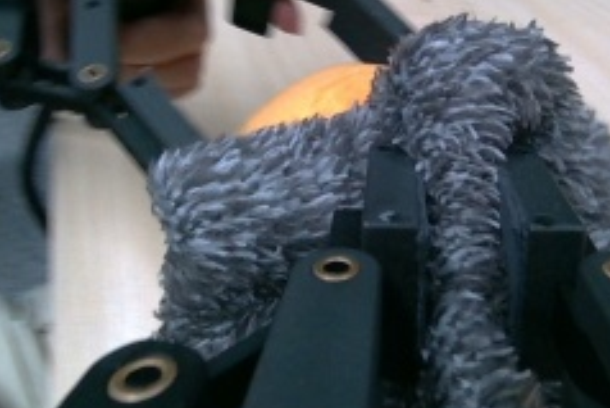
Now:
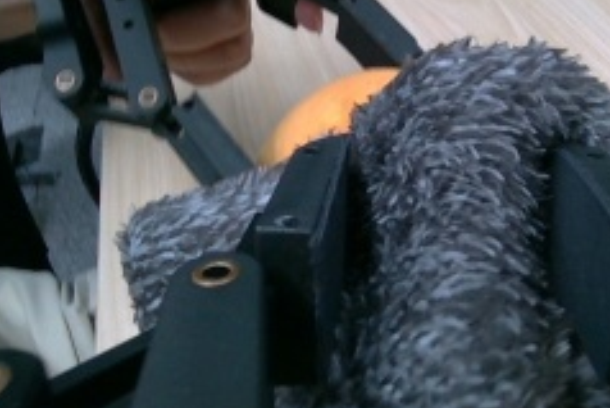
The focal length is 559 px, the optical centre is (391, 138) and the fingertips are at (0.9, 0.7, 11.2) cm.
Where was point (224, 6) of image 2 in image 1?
[191, 20]
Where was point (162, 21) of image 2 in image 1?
[127, 29]
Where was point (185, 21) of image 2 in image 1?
[150, 32]
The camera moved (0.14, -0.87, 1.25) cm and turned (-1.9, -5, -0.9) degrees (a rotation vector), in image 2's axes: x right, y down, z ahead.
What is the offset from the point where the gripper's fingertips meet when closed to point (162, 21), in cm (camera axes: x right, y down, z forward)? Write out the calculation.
In image 1: (127, 29)
Lens distortion: small, but the parallax is too slight for a reliable depth
Depth by eye ≈ 20.7 cm
Right of the camera = (x − centre x) × depth ÷ focal length = (162 − 391) × 20.7 ÷ 559 = -8.5 cm
Down from the camera = (y − centre y) × depth ÷ focal length = (21 − 138) × 20.7 ÷ 559 = -4.3 cm
Offset = (right, down, depth) − fingertips = (-8.5, -4.3, 20.7) − (0.9, 0.7, 11.2) = (-9.4, -5.0, 9.5) cm
Is that point where the fingertips would close? no
